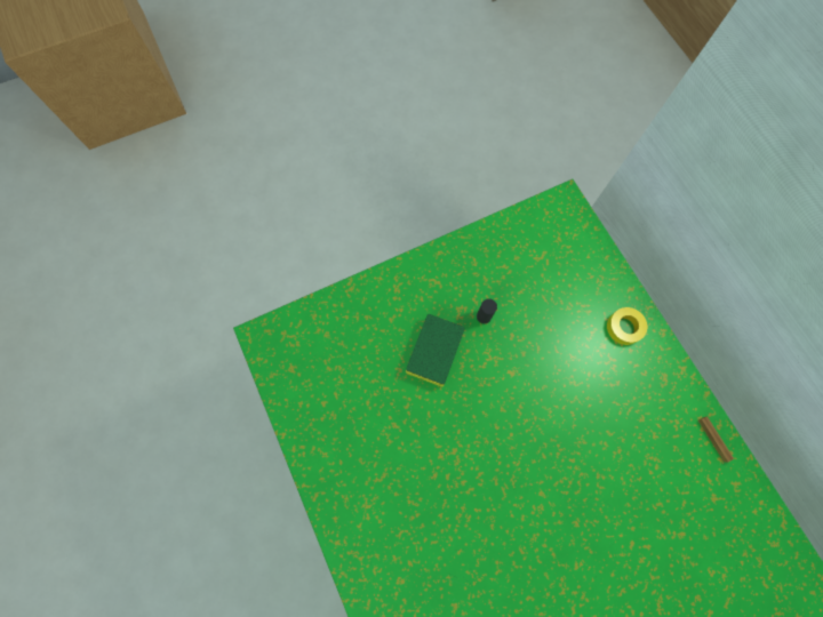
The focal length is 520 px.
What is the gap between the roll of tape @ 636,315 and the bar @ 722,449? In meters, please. 0.15
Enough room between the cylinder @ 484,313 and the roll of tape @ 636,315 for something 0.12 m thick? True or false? True
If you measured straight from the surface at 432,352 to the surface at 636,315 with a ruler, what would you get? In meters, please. 0.34
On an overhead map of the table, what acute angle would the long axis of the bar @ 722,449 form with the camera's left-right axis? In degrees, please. 65
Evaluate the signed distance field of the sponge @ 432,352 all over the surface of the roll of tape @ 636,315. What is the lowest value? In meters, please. 0.24
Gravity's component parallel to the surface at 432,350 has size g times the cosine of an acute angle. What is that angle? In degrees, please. 90
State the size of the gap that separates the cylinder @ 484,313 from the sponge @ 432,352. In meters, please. 0.03
